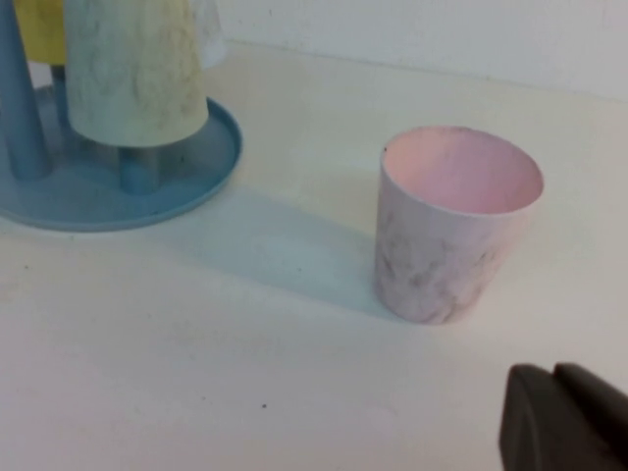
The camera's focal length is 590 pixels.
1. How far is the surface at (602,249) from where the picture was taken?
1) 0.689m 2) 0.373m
2
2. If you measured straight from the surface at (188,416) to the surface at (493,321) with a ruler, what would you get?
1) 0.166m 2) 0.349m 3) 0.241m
1
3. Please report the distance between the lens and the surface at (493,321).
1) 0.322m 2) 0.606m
1
